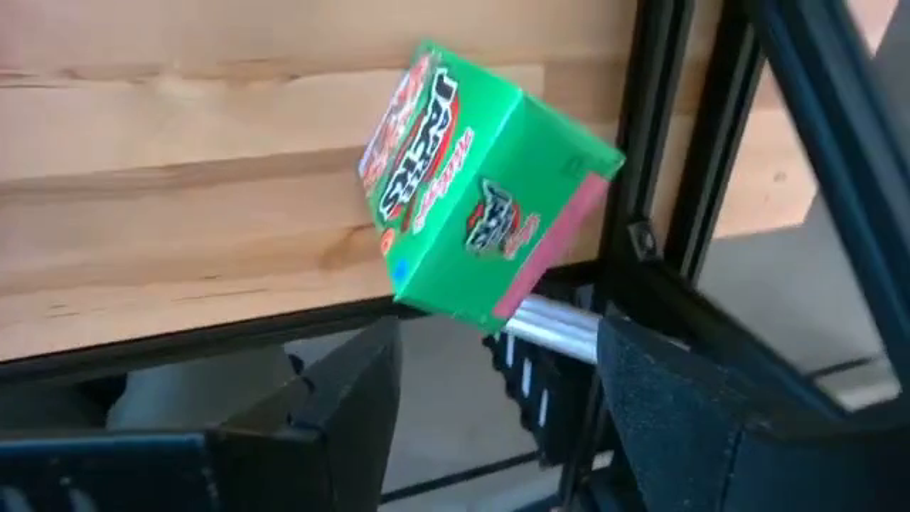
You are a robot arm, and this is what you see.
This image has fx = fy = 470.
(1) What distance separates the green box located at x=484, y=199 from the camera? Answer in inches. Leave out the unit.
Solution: 6
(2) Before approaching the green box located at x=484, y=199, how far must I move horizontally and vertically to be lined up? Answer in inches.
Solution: left 0 and up 1
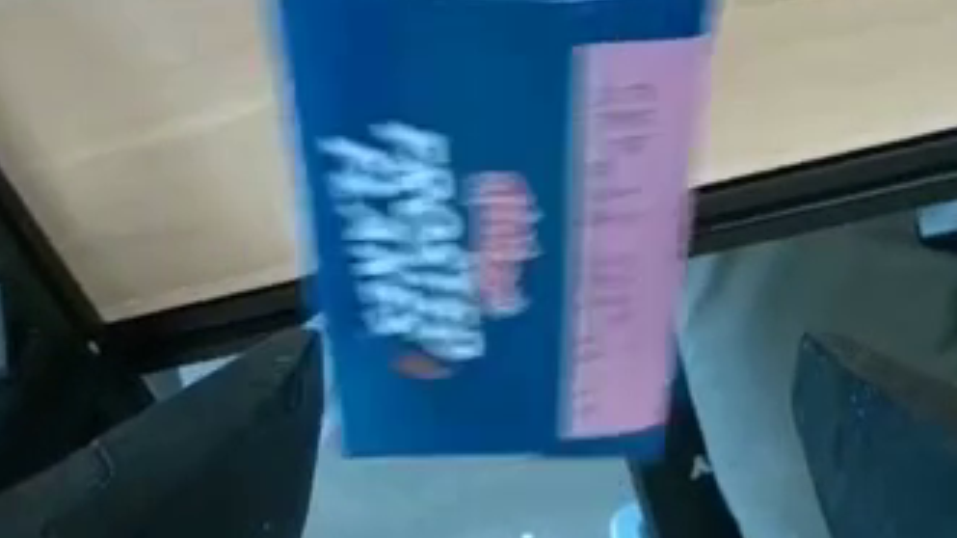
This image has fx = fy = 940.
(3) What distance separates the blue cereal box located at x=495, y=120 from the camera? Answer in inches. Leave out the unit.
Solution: 4
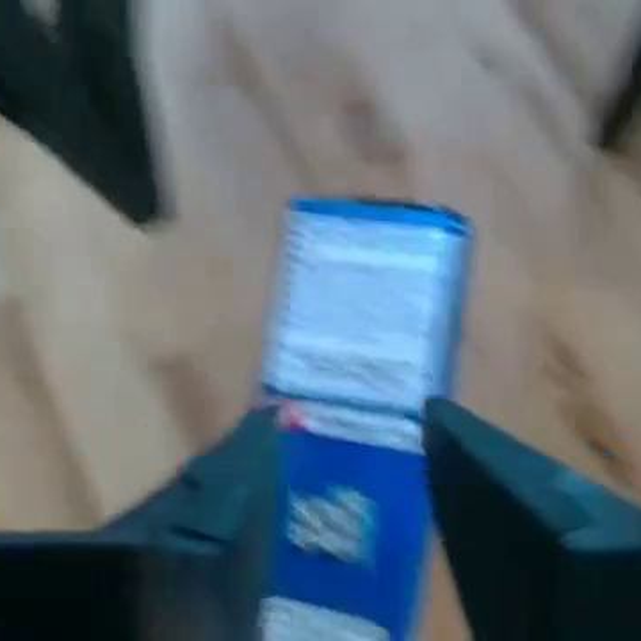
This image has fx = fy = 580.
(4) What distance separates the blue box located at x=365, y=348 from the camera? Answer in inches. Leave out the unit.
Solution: 5
